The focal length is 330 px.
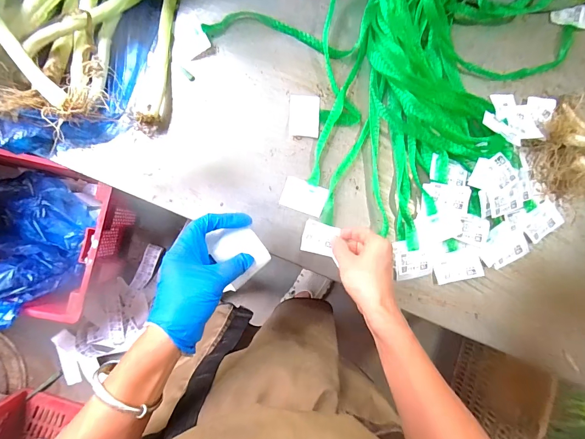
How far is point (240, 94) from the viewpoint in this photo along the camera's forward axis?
455mm

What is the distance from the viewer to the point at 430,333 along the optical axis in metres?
1.301

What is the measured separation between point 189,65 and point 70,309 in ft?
2.596

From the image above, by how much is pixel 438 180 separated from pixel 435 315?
0.631ft

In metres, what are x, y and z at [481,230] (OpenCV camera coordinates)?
(0.268, 0.016, 0.465)

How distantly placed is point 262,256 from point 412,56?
33.4 centimetres

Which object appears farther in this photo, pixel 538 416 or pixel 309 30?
pixel 538 416

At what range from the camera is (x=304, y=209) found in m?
0.451

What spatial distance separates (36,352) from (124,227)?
0.540 meters

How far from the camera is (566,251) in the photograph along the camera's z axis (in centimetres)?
48.7

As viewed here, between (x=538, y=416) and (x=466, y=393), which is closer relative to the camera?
(x=538, y=416)

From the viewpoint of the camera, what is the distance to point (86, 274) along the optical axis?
0.903 m

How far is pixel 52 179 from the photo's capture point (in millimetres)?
1116

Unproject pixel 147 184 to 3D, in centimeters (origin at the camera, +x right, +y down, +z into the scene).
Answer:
(-19.5, -4.7, 44.0)

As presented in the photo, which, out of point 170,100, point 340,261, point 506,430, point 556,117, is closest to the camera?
point 340,261

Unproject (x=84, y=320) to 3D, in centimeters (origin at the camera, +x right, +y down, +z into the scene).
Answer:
(-71.0, 34.6, 111.7)

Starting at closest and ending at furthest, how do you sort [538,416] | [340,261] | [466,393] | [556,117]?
1. [340,261]
2. [556,117]
3. [538,416]
4. [466,393]

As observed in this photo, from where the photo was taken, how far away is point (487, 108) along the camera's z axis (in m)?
0.469

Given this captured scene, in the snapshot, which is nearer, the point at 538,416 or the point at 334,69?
the point at 334,69

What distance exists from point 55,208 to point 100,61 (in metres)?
0.897

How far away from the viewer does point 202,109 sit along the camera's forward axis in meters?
0.450

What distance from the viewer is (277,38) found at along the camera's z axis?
0.456 meters

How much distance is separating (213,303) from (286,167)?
219mm
